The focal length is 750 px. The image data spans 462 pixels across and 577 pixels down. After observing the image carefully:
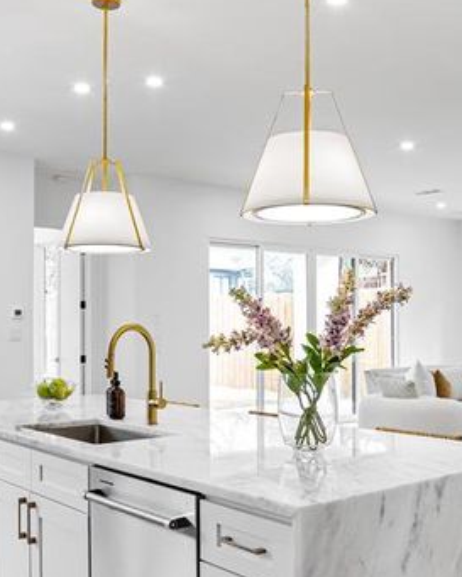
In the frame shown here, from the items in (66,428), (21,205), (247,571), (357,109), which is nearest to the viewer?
(247,571)

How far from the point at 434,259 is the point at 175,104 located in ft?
20.7

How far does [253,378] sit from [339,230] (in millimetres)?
2284

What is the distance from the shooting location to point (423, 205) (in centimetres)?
963

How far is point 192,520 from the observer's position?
73.0 inches

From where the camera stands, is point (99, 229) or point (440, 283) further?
point (440, 283)

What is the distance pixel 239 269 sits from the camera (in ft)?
28.7

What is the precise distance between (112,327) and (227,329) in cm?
149

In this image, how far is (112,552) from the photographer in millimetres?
2143

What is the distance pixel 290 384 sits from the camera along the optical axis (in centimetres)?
213

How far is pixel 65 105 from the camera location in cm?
533

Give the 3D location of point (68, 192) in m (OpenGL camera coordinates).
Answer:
(-1.62, 0.96, -7.61)

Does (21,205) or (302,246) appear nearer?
(21,205)

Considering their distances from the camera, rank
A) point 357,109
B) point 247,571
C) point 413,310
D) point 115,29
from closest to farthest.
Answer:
point 247,571 → point 115,29 → point 357,109 → point 413,310

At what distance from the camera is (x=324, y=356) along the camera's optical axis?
210cm

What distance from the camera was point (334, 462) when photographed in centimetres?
208

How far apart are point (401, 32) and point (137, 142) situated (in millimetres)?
2884

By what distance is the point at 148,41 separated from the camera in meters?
4.20

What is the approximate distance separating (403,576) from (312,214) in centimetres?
119

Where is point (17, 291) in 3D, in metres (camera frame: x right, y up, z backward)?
(-1.85, -0.03, -6.56)

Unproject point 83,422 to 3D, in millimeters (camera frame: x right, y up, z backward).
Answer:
(-623, -566, -3165)

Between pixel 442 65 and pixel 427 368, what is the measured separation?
3755 millimetres

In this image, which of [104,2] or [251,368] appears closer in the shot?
[104,2]
